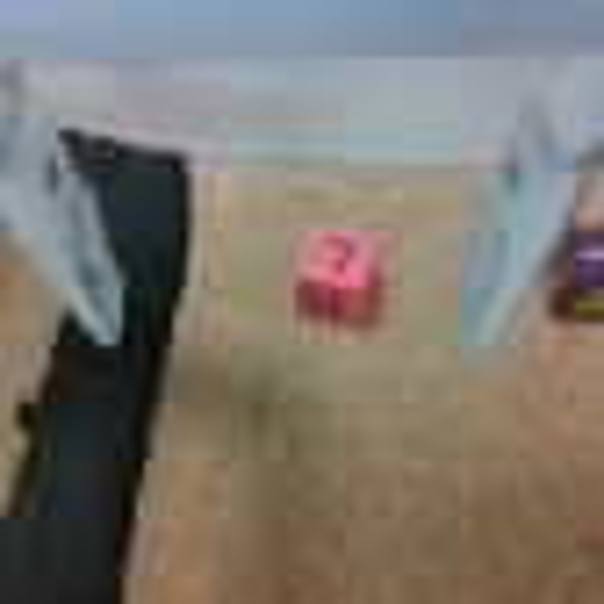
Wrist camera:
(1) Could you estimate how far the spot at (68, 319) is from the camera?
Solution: From the lens, the spot at (68, 319) is about 201 mm away.
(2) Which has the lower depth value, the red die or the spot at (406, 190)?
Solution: Between the red die and the spot at (406, 190), the one that comes first in depth is the red die.
